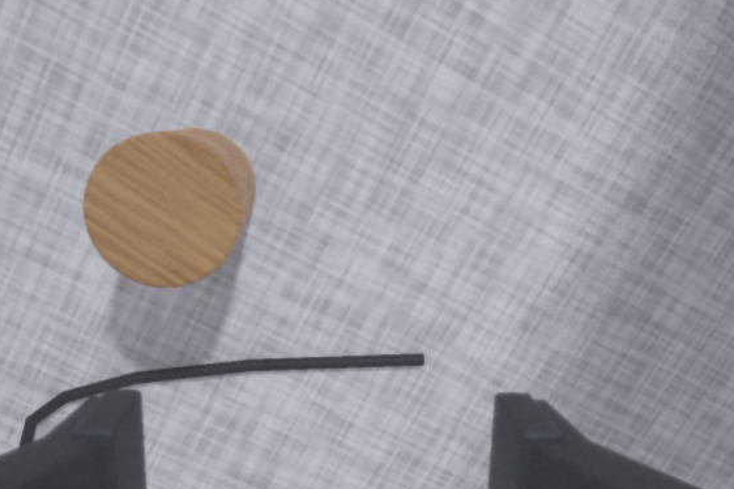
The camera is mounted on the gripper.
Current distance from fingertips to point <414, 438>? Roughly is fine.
about 13cm

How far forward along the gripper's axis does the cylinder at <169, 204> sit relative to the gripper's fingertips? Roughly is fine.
about 5cm

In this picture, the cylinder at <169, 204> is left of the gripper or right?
left

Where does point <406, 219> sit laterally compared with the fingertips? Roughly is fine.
right: 3cm

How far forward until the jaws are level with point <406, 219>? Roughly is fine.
about 11cm

